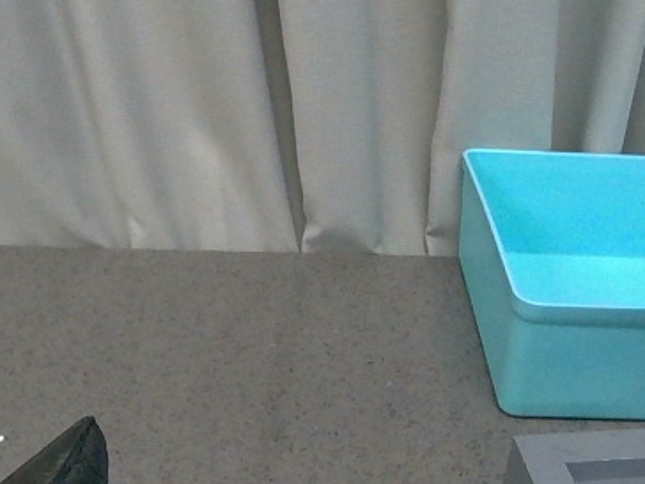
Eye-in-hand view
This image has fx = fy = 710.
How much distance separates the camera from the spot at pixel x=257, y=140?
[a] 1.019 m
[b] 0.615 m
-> b
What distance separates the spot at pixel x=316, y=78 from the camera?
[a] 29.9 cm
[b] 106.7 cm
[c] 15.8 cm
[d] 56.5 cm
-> d
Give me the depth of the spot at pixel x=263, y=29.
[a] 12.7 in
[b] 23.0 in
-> b
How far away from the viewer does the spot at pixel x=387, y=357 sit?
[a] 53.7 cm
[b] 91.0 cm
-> a
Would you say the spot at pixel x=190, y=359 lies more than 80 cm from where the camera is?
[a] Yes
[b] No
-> b
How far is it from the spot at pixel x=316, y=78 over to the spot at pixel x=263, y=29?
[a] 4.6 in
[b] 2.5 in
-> b
